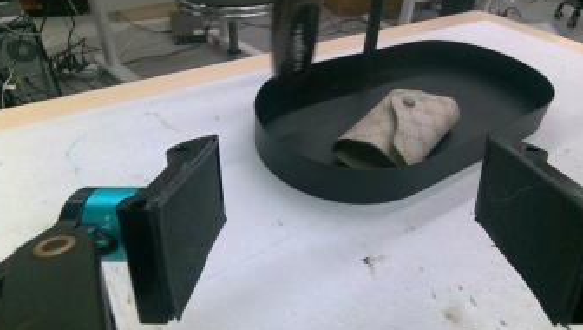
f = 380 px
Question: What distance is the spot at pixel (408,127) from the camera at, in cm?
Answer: 26.0 cm

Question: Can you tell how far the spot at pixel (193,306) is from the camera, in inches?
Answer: 7.5 in

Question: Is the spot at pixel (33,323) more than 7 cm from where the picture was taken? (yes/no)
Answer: no

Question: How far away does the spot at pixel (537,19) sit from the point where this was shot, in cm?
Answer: 275.8 cm

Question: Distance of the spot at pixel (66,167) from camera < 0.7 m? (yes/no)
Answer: yes

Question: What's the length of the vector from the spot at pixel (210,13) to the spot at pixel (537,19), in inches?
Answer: 112.0 in

